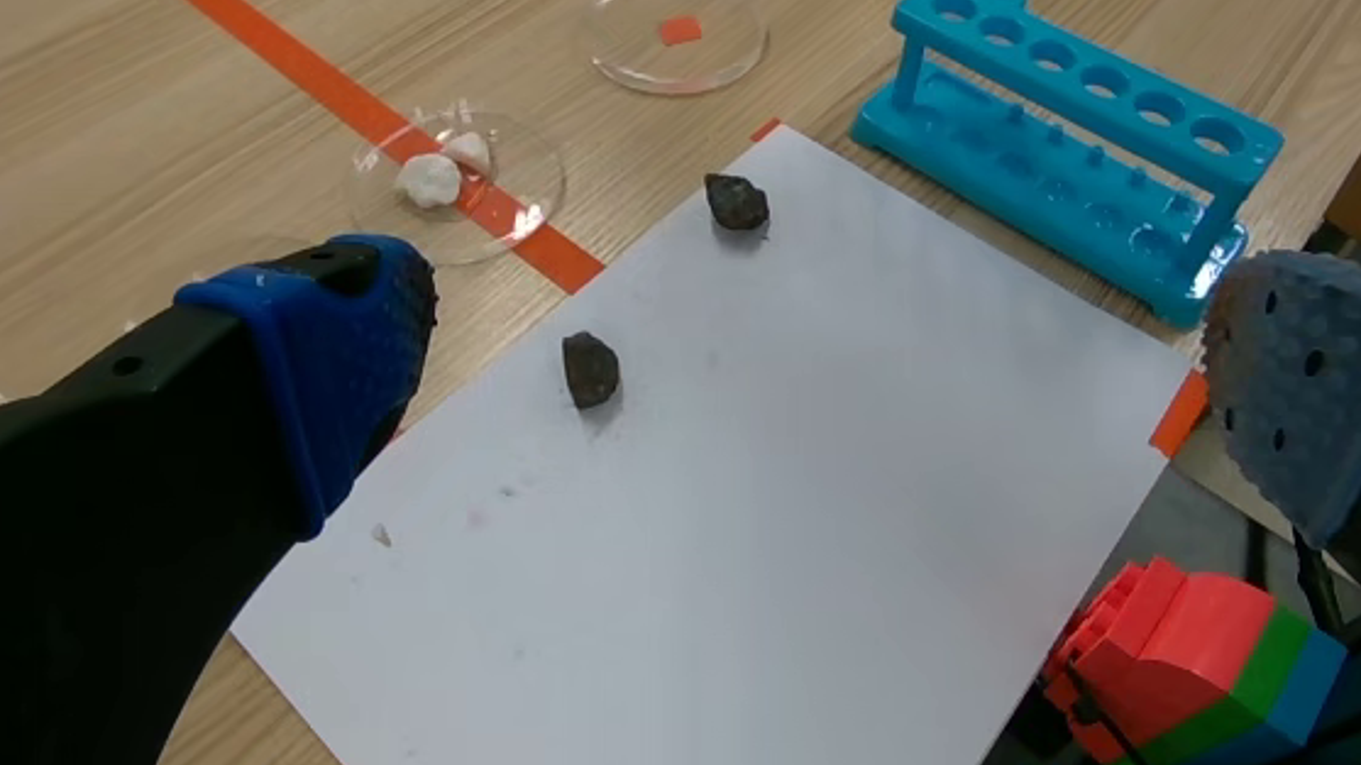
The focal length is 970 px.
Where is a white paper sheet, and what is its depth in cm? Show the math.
Position in the image: (753, 480)
Edges: (463, 391), (999, 726)
Size in the image = sqrt((999 - 463)^2 + (726 - 391)^2) = 632 px
True size ≈ 21.1 cm
Depth = focal length * true size / size in the image = 970 * 21.1 / 632 = 32.4 cm
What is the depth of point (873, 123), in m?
0.422
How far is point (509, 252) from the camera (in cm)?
39.5
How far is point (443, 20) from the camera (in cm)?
48.9
